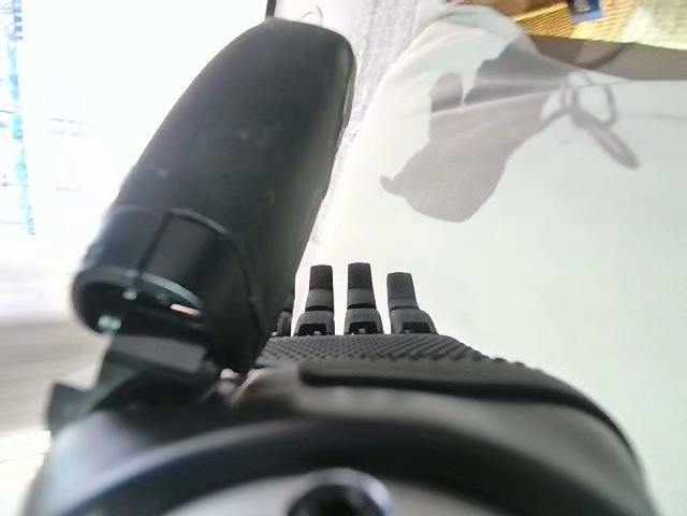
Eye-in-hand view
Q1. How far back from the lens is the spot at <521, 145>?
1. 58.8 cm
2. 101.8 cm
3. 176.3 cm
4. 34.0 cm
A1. 4

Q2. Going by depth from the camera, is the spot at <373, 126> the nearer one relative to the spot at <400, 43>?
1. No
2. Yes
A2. 2

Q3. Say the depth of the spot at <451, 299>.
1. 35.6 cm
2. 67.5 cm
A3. 1

